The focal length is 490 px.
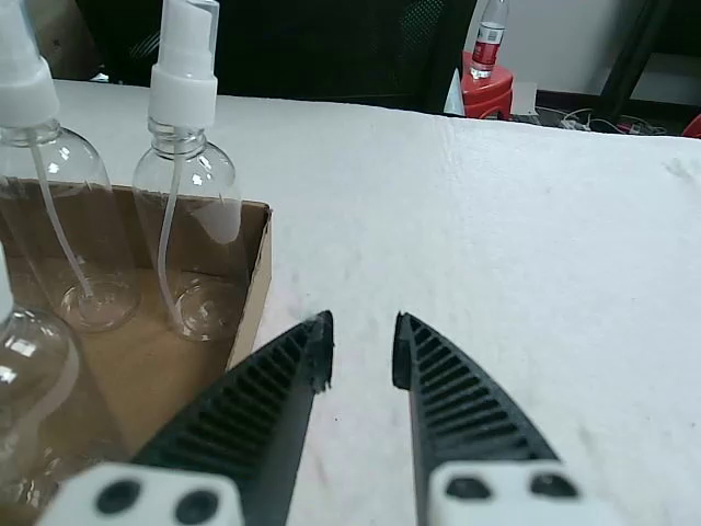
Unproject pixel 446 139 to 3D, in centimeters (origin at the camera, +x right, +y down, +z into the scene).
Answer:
(9.3, -13.1, 52.4)

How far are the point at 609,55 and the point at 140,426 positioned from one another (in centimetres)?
211.8

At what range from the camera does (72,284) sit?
0.275 meters

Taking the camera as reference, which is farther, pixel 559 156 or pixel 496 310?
pixel 559 156

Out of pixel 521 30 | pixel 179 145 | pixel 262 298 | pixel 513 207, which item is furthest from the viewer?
pixel 521 30

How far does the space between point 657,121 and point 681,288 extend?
6.275 ft

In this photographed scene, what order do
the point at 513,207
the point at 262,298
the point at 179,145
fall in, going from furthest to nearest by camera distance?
the point at 513,207 > the point at 262,298 > the point at 179,145

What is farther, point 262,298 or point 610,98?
point 610,98

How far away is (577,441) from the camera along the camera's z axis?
275 millimetres

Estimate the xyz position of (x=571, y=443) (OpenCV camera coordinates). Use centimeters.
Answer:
(11.7, 9.9, 27.3)

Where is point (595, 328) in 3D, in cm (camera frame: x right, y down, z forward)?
(16.4, 4.5, 34.4)

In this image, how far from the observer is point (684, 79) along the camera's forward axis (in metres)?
1.858

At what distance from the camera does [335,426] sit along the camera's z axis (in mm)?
273

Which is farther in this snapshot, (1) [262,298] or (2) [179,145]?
(1) [262,298]

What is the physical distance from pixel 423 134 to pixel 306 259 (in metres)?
0.236

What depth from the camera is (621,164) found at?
526 millimetres

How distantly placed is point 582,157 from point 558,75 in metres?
1.620

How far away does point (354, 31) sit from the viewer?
0.608 metres

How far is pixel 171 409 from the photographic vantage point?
27.6cm

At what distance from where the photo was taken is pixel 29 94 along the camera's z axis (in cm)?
19.4

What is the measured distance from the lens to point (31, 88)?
194 millimetres

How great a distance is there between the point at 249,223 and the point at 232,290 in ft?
0.140

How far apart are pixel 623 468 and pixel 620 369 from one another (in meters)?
0.071
